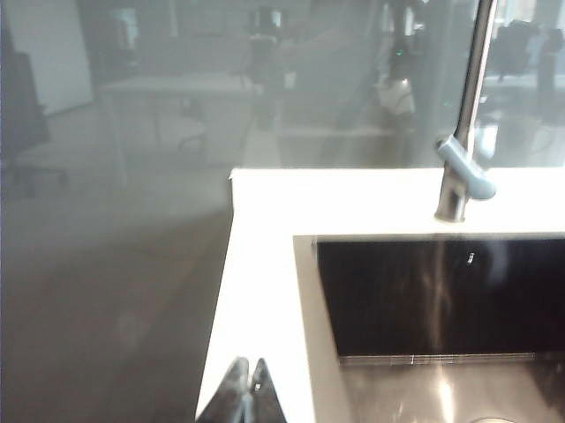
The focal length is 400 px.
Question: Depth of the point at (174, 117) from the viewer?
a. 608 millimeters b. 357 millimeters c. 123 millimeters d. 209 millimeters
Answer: a.

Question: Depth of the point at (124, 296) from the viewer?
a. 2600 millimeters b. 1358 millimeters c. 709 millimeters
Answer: c.

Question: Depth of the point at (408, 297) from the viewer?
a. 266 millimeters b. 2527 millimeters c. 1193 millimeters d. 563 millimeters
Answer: d.

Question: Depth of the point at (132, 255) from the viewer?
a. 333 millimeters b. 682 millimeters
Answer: b.

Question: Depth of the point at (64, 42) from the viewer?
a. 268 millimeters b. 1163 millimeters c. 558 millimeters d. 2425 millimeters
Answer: c.

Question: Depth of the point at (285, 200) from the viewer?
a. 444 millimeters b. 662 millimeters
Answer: b.

